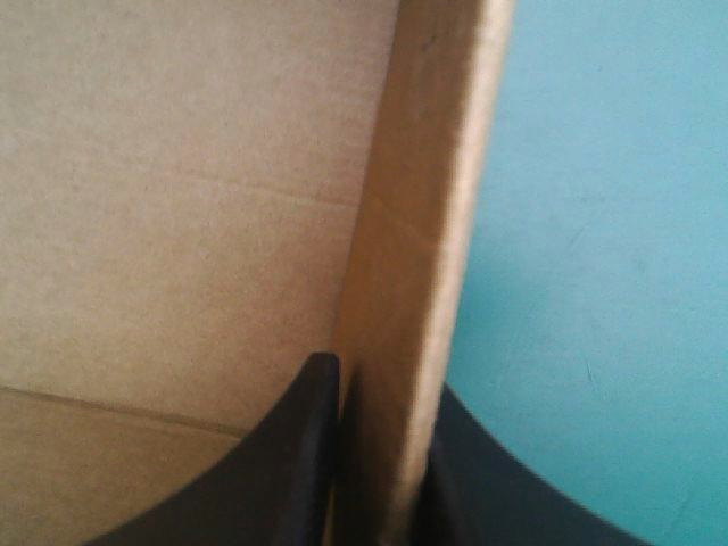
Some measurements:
1. Find the depth of the spot at 676,203. Give it in inches.
6.6
2. Depth estimate for the spot at 629,137, please. Give it in inches.
6.5
3. How far from the camera would you say the spot at 291,288 is in inches?
6.3
4. Please report the distance between the lens and the spot at 66,307. Give it in inches.
6.4
5. Compute the depth of the spot at 225,305 in camera coordinates. Give it in inches.
6.3
6. Can you estimate how far the spot at 225,305 is from the spot at 291,288 in inches?
0.8
7. does the spot at 664,77 sit further than 10 in away from the lens
Answer yes or no.
No.
8. Measure the spot at 629,137 to the spot at 531,484, straight line. Give it in inches.
4.9
